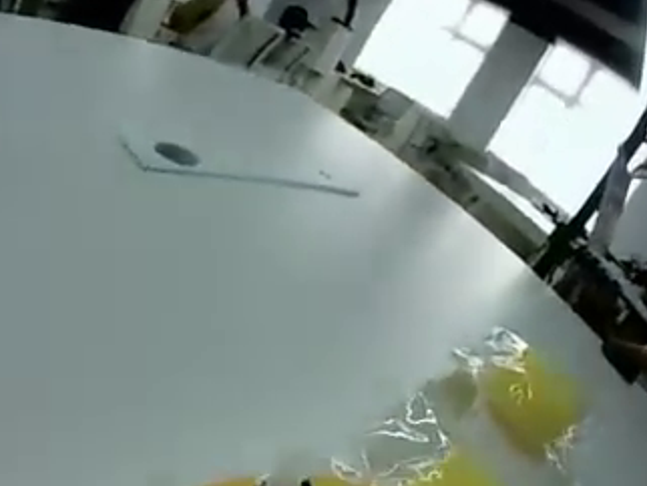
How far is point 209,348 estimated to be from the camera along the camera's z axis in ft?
0.611

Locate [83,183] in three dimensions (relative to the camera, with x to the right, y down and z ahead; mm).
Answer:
(-152, -41, 240)

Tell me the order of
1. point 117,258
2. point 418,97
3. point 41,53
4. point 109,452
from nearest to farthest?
1. point 109,452
2. point 117,258
3. point 41,53
4. point 418,97

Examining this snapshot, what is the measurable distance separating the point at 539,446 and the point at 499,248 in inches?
22.30

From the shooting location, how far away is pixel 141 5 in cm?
435.3

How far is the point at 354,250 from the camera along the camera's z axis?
37.3 centimetres

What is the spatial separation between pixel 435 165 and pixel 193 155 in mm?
4789

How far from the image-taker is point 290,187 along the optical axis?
422 millimetres

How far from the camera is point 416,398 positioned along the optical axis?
9.37 inches

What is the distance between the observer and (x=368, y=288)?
32.6cm

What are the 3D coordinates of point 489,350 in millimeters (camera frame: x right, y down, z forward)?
(151, 93, 354)

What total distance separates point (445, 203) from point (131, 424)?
0.765m

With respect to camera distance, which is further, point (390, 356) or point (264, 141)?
point (264, 141)

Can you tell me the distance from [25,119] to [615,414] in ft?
2.316

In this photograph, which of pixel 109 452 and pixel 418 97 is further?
pixel 418 97

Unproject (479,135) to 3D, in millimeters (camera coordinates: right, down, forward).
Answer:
(1900, -1323, 4836)

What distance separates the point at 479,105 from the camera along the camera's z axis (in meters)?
4.823

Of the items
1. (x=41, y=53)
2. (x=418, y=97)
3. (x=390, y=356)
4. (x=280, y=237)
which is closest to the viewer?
(x=390, y=356)

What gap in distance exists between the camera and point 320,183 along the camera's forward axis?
19.05 inches

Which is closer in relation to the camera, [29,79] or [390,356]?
[390,356]

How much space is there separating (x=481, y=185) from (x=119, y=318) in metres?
2.251

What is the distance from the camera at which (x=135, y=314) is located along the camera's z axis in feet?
0.584

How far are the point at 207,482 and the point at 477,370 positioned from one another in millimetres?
236
